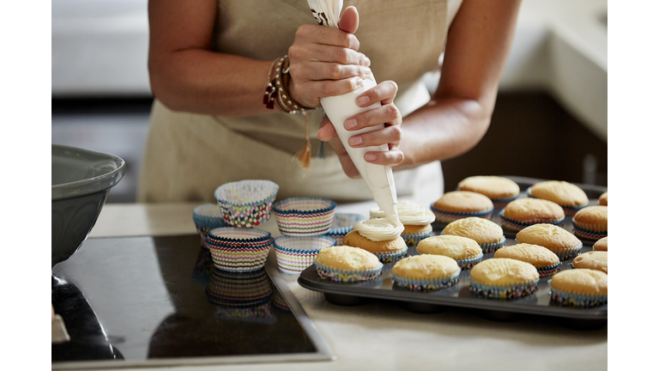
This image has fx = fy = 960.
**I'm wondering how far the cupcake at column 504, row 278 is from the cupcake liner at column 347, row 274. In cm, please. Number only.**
16.1

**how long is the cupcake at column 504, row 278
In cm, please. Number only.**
6.8

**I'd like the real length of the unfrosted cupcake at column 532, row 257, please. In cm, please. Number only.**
6.9

